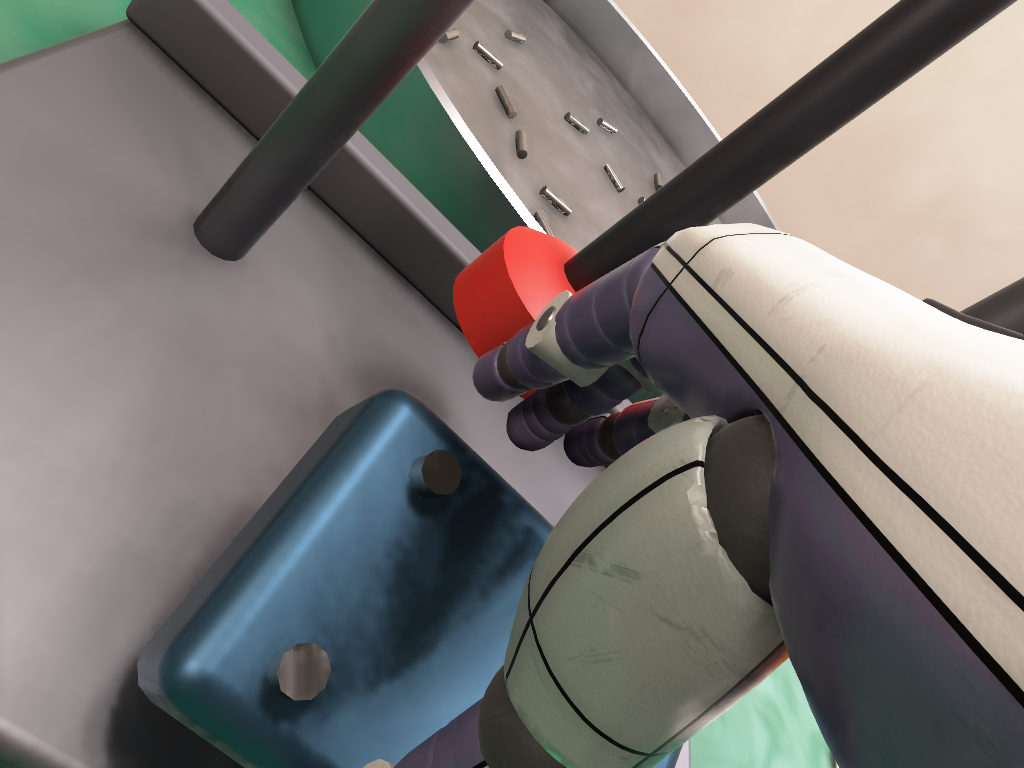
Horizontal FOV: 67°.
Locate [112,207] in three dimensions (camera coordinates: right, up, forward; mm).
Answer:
(-114, 50, 219)

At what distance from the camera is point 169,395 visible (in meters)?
0.20

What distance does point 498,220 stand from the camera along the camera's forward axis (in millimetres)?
346

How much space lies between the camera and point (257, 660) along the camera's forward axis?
5.53 inches

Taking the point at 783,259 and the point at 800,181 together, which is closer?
the point at 783,259

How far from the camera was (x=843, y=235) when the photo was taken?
7.621ft

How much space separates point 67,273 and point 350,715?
13.4 cm

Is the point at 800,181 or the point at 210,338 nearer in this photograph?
the point at 210,338

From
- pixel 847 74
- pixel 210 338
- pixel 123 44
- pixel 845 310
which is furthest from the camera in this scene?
pixel 123 44

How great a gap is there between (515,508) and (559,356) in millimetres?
40

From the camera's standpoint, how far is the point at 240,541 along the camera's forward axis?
0.16 metres

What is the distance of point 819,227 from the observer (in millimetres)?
2322

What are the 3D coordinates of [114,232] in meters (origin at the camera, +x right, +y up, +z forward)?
(-0.111, 0.042, 0.215)

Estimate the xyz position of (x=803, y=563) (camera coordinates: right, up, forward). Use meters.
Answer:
(0.026, -0.016, 0.068)

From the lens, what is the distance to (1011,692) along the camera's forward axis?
0.05 m

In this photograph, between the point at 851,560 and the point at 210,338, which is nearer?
the point at 851,560

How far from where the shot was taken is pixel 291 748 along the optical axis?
14.0 cm

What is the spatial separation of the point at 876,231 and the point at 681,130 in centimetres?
174.2

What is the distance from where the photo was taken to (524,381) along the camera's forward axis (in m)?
0.18

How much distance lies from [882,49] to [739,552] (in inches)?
5.80

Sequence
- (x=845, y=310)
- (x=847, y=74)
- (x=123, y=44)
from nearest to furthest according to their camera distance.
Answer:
1. (x=845, y=310)
2. (x=847, y=74)
3. (x=123, y=44)

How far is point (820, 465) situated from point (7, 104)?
23.4 centimetres

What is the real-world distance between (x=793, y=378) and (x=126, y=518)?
154 millimetres
